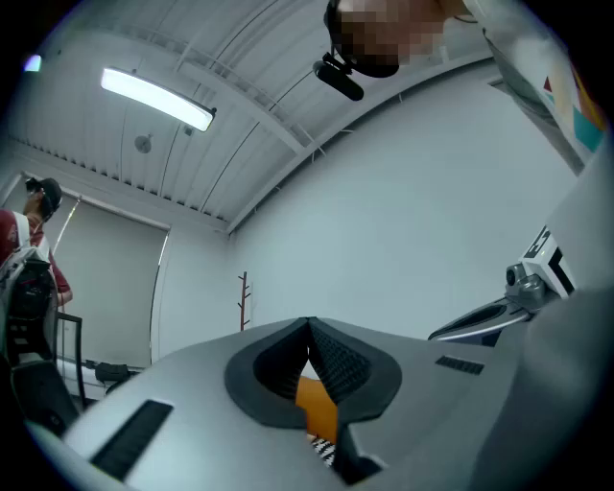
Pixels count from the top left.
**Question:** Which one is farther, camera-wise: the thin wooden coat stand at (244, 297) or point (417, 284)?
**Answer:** thin wooden coat stand at (244, 297)

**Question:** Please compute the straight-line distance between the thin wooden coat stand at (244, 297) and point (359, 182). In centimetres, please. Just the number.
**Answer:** 158.2

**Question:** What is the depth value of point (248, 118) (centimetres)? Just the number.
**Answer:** 114.5

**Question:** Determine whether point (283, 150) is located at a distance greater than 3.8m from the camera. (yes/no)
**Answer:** no

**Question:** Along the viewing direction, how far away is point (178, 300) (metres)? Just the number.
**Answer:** 1.464

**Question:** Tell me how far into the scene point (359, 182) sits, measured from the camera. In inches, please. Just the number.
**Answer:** 42.8

